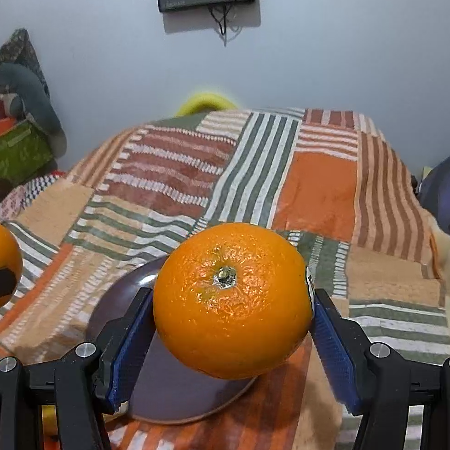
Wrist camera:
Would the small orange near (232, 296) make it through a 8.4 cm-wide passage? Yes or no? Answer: yes
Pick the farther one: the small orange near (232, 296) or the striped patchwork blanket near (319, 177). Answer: the striped patchwork blanket
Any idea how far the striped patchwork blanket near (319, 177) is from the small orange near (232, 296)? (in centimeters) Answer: approximately 38.2 cm
